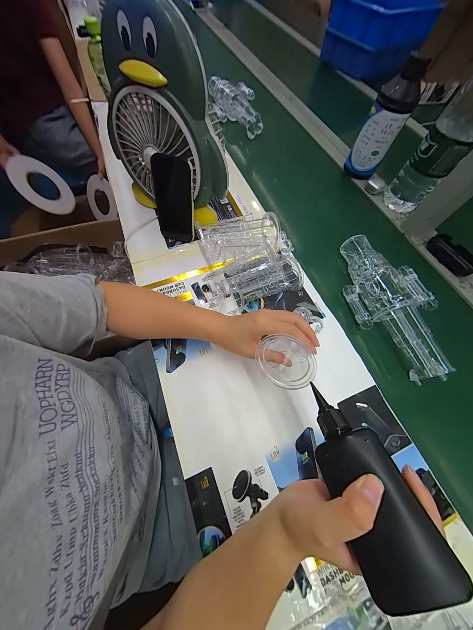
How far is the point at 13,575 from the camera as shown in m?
0.146

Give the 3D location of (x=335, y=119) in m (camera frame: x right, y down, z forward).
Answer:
(0.570, -1.124, 1.186)

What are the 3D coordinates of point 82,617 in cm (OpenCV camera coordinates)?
(-13.2, 26.0, 17.7)

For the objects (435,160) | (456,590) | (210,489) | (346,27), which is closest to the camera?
(456,590)

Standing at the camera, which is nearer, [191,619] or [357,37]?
[191,619]

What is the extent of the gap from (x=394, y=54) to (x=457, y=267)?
1071 millimetres

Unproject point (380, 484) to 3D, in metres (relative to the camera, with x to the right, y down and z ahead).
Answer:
(0.102, 0.121, 0.146)

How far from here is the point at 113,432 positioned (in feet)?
0.874

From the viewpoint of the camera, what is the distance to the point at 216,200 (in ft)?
1.697

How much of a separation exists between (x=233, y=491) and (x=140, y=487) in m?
0.133

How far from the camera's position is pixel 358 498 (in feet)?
0.464

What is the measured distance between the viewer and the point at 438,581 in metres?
0.116

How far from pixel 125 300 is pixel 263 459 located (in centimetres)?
31.9

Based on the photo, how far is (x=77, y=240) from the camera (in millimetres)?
692

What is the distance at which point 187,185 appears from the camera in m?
0.417

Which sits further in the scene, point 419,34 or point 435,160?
point 419,34

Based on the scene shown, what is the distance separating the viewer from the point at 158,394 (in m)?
0.458

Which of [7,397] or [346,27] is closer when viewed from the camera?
[7,397]

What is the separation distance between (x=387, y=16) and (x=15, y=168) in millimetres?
1345

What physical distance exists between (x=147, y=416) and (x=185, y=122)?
515 millimetres

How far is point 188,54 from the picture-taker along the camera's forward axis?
28.5cm

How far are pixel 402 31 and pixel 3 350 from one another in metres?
1.487

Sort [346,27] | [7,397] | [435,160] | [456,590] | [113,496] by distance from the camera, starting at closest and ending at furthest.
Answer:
[456,590] → [7,397] → [113,496] → [435,160] → [346,27]
